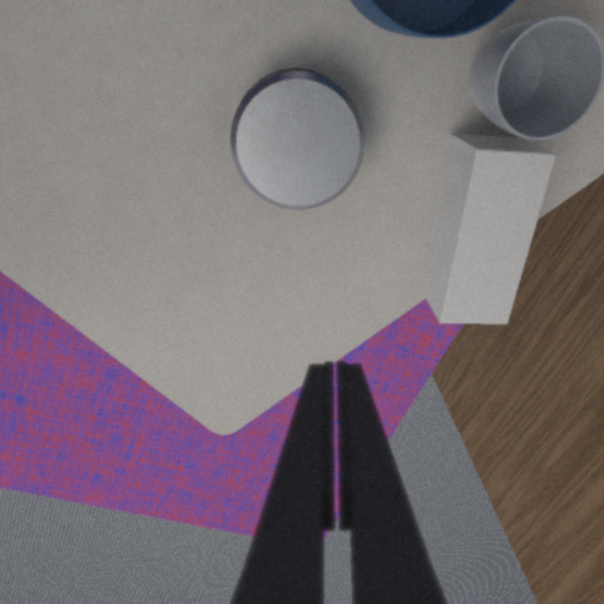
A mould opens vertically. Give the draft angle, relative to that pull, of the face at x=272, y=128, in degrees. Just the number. 90
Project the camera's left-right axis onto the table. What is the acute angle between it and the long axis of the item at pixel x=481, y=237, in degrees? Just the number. 87
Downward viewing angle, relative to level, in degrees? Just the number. 61
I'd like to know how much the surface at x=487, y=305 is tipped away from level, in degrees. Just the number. 0
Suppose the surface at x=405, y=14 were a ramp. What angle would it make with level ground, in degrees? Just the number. 0
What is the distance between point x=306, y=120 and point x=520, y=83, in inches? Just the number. 6
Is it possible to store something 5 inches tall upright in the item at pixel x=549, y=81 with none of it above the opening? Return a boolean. false
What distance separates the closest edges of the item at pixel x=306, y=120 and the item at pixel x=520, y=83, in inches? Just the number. 3
